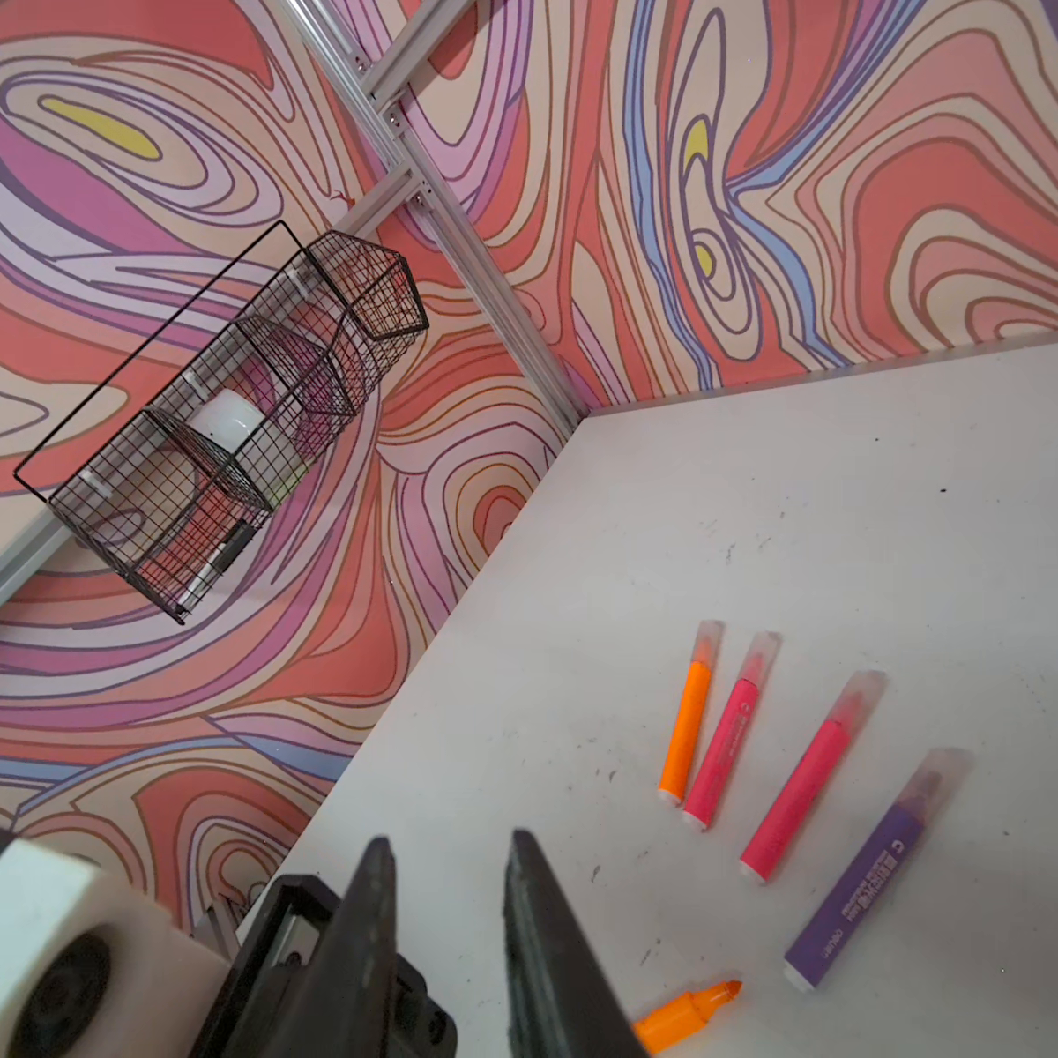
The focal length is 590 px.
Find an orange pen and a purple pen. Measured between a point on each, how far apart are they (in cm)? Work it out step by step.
Orange pen: at (682, 747), depth ≈ 40.4 cm
Purple pen: at (935, 780), depth ≈ 31.0 cm
Gap in the image plane ≈ 9.6 cm
Depth gap = 40.4 - 31.0 = 9.4 cm
Total distance = sqrt(gap in the image plane^2 + depth gap^2) = sqrt(9.6^2 + 9.4^2) = 13.4 cm
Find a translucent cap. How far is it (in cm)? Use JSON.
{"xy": [706, 648], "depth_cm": 44.9}
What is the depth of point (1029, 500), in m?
0.378
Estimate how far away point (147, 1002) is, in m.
0.116
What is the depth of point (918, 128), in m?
0.436
